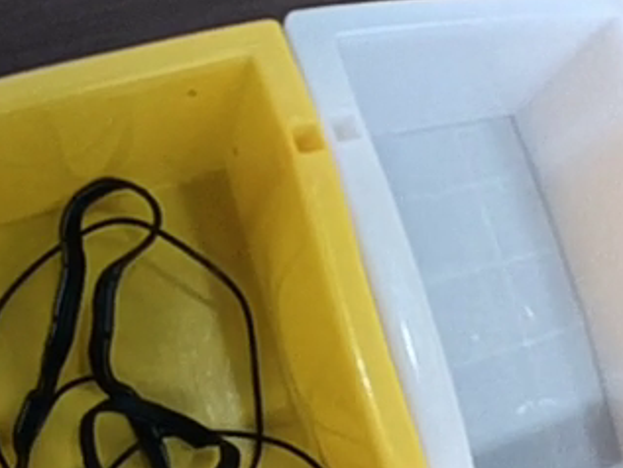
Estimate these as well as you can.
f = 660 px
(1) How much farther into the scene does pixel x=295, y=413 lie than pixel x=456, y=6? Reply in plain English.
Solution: Something like 32 millimetres.
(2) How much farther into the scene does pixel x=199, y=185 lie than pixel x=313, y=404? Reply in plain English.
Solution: Something like 44 millimetres.
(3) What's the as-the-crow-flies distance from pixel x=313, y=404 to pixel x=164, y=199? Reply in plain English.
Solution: ~88 millimetres
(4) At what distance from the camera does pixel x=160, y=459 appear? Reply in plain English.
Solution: Looks like 193 millimetres.
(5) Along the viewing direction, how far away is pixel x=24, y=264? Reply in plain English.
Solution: About 205 millimetres.
